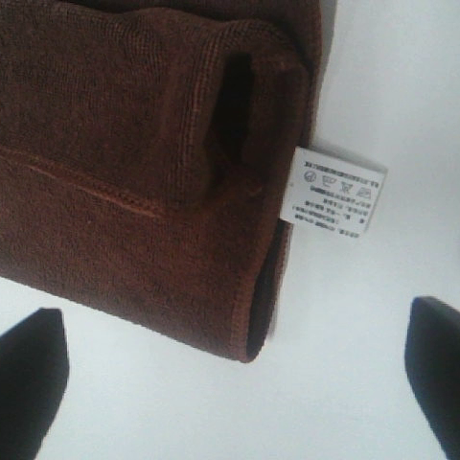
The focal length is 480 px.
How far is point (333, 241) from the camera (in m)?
0.162
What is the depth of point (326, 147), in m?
0.153
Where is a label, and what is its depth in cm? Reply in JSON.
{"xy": [332, 194], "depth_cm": 15.7}
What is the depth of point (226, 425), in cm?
20.7
